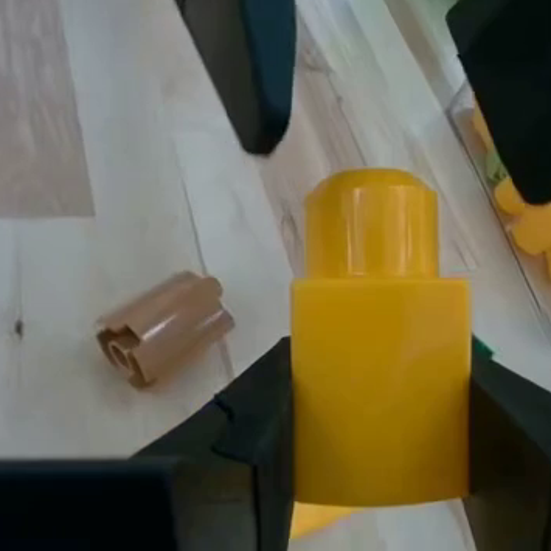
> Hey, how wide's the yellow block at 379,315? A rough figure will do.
3 cm.
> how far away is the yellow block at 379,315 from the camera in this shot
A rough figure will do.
8 cm.
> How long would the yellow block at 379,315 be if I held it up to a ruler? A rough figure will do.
6 cm.
